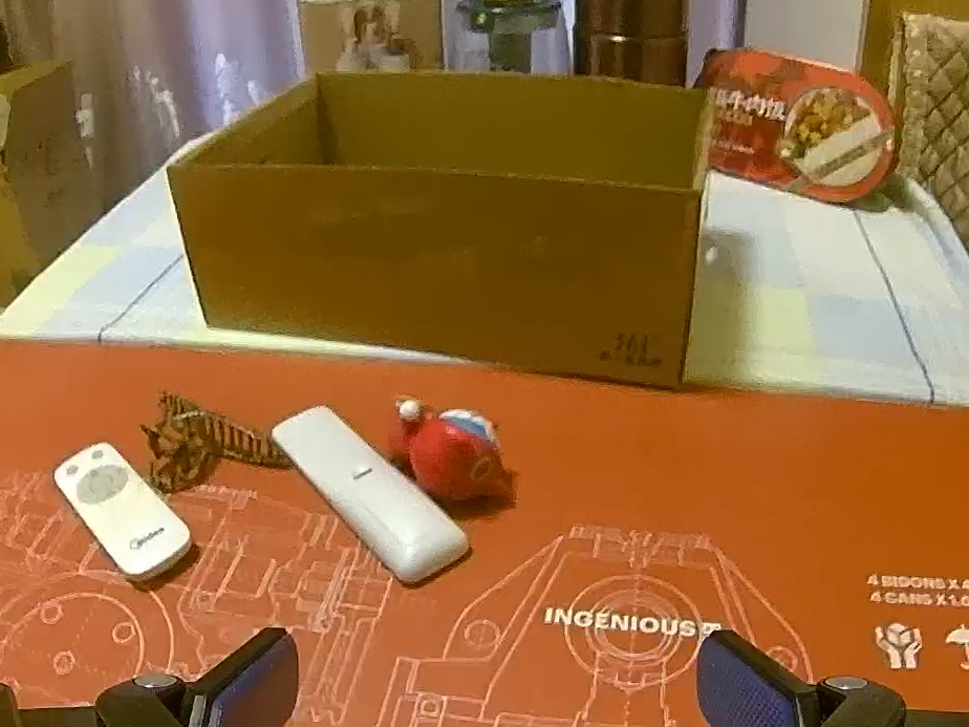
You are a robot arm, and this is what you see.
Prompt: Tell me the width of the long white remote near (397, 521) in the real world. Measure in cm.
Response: 3.7 centimetres.

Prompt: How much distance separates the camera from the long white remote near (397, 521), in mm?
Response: 367 millimetres.

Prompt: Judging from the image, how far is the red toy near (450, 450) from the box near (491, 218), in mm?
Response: 135 millimetres.

